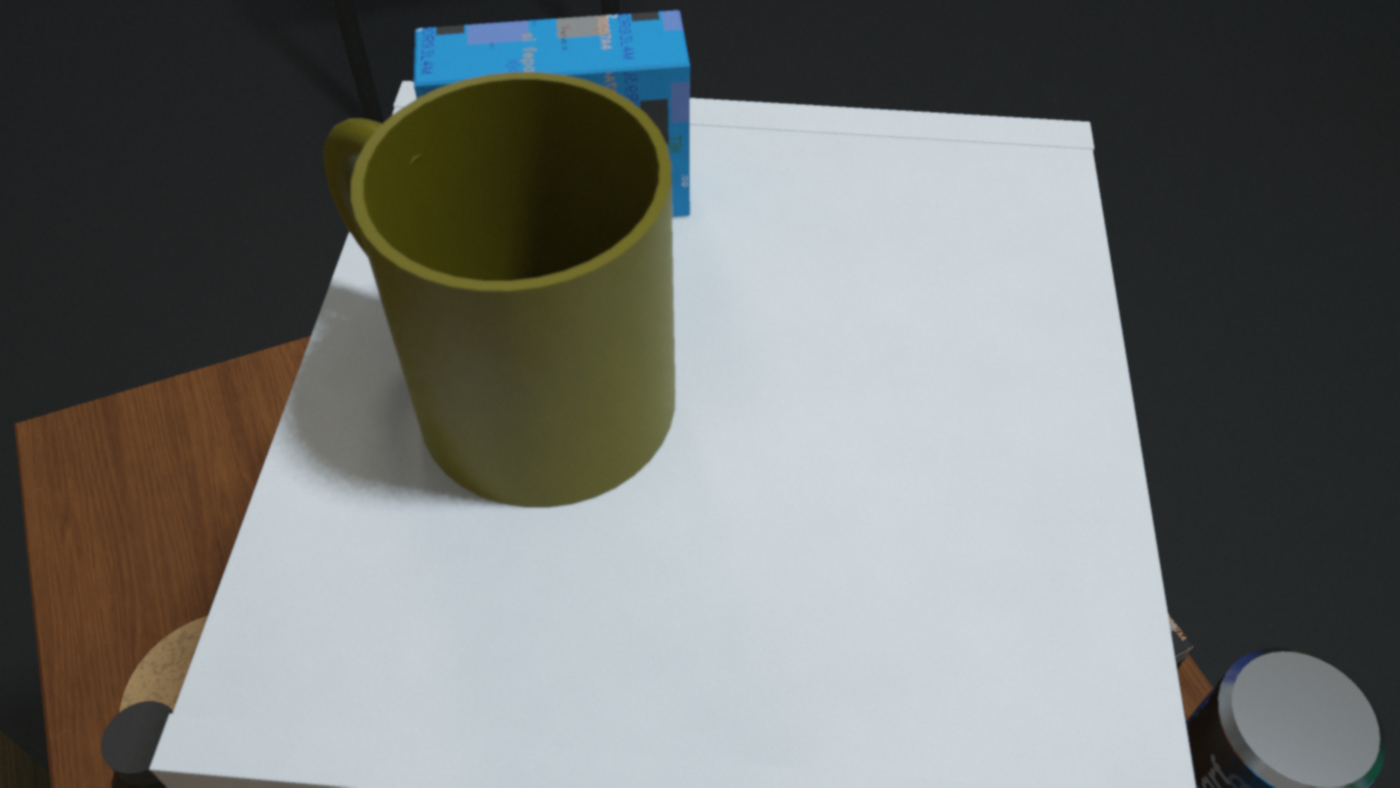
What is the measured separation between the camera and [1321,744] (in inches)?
19.28

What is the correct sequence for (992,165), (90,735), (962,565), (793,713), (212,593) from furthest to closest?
1. (212,593)
2. (90,735)
3. (992,165)
4. (962,565)
5. (793,713)

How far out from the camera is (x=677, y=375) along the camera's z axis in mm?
380

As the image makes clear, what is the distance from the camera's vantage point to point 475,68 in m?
0.370

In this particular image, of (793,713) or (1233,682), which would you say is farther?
(1233,682)

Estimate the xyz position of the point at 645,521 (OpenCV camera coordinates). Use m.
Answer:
(-0.016, 0.036, 0.348)

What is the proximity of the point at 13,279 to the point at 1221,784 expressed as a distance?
5.583ft

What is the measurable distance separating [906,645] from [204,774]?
182 mm

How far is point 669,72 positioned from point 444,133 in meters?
0.080

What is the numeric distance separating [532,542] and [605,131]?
116 millimetres

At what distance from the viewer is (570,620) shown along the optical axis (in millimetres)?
329

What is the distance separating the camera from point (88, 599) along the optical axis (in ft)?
2.173

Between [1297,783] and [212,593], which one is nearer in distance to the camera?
[1297,783]

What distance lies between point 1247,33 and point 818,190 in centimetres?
191.7

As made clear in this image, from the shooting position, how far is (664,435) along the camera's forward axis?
363 millimetres

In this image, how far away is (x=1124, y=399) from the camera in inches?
14.78

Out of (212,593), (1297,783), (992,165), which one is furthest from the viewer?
(212,593)

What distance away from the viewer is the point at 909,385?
0.378 metres

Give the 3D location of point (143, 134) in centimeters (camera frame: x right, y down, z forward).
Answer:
(-86.1, -40.2, 188.1)

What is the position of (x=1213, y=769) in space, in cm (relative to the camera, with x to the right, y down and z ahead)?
(21.6, 15.8, 51.2)

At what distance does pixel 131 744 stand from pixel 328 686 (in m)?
0.219

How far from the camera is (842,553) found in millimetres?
342

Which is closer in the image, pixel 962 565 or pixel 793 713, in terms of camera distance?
pixel 793 713
